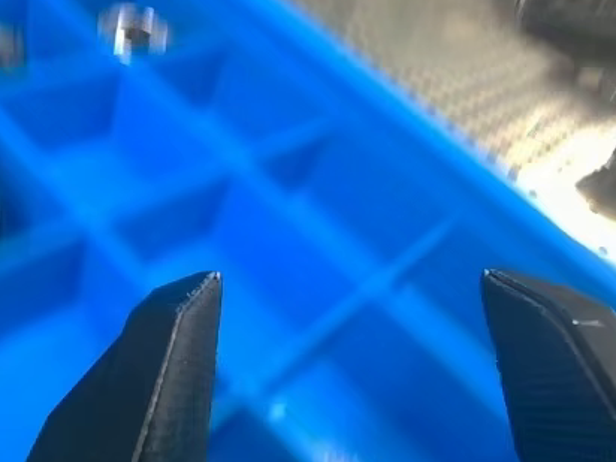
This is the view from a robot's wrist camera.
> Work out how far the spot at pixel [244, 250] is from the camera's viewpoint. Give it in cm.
17.8 cm
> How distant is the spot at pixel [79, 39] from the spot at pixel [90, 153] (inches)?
1.5 in
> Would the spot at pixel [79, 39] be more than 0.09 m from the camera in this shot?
Yes
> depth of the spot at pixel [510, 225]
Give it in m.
0.180 m
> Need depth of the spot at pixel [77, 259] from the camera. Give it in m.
0.141 m
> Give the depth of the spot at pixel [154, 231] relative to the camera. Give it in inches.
6.3 in
